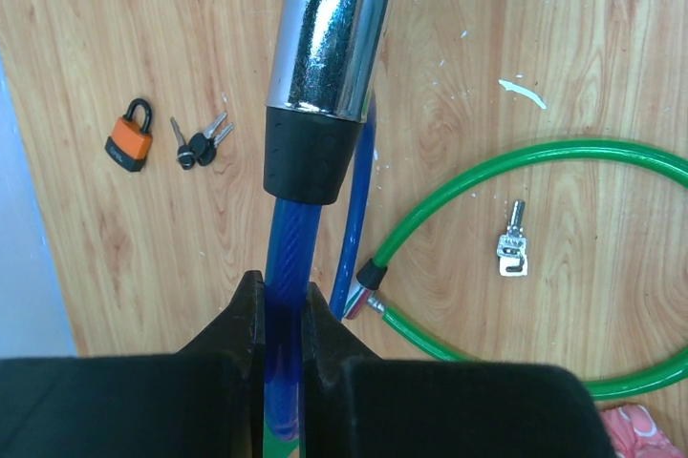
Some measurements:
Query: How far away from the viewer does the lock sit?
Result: The lock sits about 0.426 metres away.
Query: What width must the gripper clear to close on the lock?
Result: 0.042 metres wide.
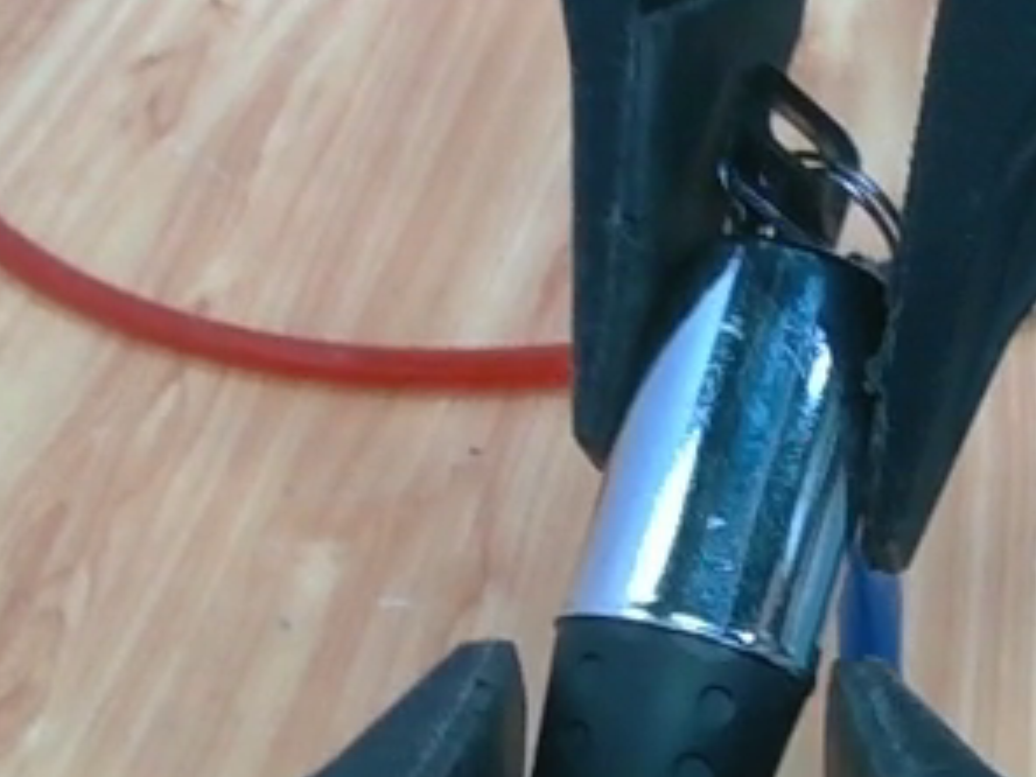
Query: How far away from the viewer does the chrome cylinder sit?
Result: The chrome cylinder sits about 0.133 metres away.
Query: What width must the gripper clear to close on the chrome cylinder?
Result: 0.021 metres wide.
